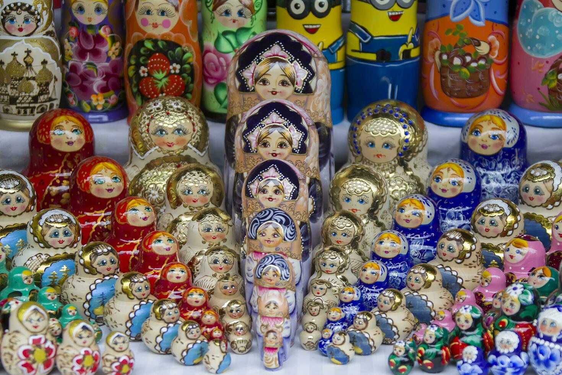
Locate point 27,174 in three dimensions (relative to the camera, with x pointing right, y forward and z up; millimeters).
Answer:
(-866, 3102, 45)

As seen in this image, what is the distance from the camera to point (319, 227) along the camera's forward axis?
283cm

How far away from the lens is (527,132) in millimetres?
3340

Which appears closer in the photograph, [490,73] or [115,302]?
[115,302]

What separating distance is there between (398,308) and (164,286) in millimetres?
656

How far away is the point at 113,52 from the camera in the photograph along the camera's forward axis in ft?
11.0

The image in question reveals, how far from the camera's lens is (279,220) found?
8.05 feet

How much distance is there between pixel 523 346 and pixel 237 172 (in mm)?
1020

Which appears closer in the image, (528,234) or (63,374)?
(63,374)

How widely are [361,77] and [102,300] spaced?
1338 millimetres

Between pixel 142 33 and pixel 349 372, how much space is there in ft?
4.90

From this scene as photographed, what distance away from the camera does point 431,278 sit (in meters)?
2.54

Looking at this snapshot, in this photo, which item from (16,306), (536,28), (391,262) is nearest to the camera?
(16,306)

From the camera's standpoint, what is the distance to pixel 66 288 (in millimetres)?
2582

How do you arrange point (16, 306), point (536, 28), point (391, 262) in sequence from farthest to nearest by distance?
point (536, 28) → point (391, 262) → point (16, 306)

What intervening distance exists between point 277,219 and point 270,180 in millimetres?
148

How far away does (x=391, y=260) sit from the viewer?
8.75 ft

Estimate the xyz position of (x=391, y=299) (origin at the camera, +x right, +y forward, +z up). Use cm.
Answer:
(30, 248, -30)

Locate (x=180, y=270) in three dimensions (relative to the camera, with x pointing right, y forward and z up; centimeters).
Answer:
(-28, 255, -23)

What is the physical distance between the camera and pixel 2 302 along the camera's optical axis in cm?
235

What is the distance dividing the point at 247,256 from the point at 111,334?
17.5 inches

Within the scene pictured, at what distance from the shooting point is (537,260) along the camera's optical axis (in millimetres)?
2576

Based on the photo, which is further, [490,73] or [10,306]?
[490,73]
